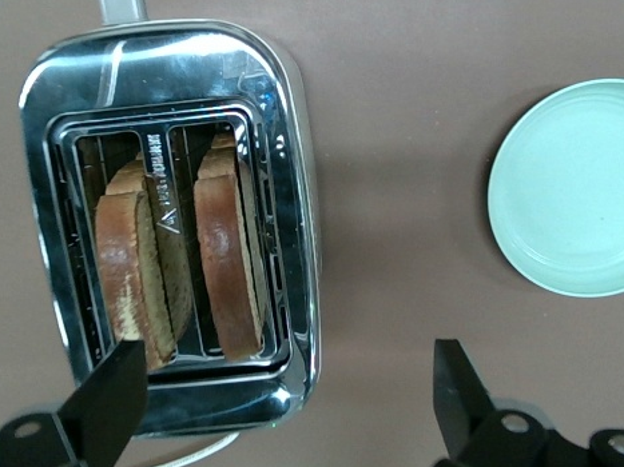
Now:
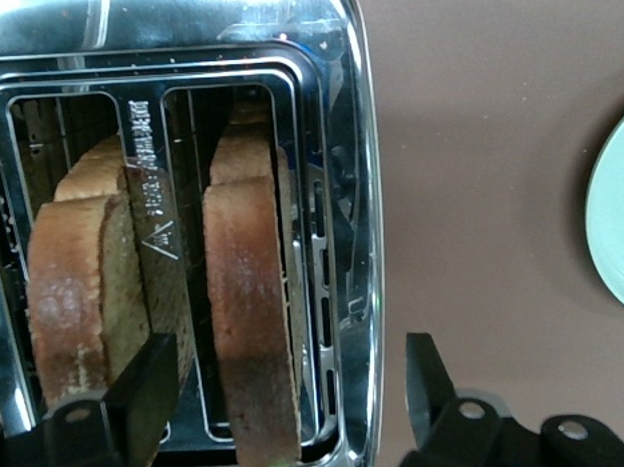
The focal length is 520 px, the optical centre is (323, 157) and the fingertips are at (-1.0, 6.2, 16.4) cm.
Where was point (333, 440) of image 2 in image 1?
[287, 357]
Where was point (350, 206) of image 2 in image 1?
[286, 193]
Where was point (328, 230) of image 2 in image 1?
[273, 210]
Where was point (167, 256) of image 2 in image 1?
[173, 233]
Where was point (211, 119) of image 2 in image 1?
[198, 146]
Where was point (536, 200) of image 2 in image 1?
[453, 201]
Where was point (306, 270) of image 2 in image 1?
[262, 237]
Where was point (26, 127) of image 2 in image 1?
[82, 155]
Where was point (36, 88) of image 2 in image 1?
[91, 130]
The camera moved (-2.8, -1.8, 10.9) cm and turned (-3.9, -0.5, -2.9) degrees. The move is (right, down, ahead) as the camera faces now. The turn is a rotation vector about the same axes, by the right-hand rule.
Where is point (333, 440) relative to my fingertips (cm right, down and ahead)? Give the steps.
In image 1: (287, 357)
Lens distortion: small
With the camera's turn undone = (287, 357) rotated by (3.9, 0.5, 2.9) degrees = (283, 315)
Parallax in y = 315 - 440 = -125 px
Pixels from centre = 315 - 157 = 158 px
Depth = (focal length * move down - pixels from centre * move ahead) / parallax = (520 * (-1.8) - 158 * 10.9) / (-125) = (-936 - 1722.2) / (-125) = -2658.2 / (-125) = 21.3 cm
Right of the camera = (x - centre x) * depth / focal length = (333 - 323) * 21.3 / 520 = 0.4 cm
Down from the camera = (y - centre y) * depth / focal length = (440 - 157) * 21.3 / 520 = 11.6 cm
Offset = (right, down, depth) - fingertips = (0.4, 11.6, 21.3) - (-1.0, 6.2, 16.4) = (1.4, 5.4, 4.9) cm
Would the fingertips close on that exact spot? no
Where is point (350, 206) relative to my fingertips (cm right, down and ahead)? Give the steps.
In image 1: (286, 193)
Lens distortion: small
With the camera's turn undone = (286, 193) rotated by (3.9, 0.5, 2.9) degrees = (290, 156)
Parallax in x = 290 - 350 = -60 px
Pixels from centre = 290 - 323 = -33 px
Depth = (focal length * move right - pixels from centre * move ahead) / parallax = (520 * (-2.8) - (-33) * 10.9) / (-60) = (-1456 - (-359.7)) / (-60) = -1096.3 / (-60) = 18.3 cm
Right of the camera = (x - centre x) * depth / focal length = (350 - 323) * 18.3 / 520 = 1.0 cm
Down from the camera = (y - centre y) * depth / focal length = (206 - 157) * 18.3 / 520 = 1.7 cm
Offset = (right, down, depth) - fingertips = (1.0, 1.7, 18.3) - (-1.0, 6.2, 16.4) = (2.0, -4.5, 1.9) cm
Would the fingertips close on that exact spot? no
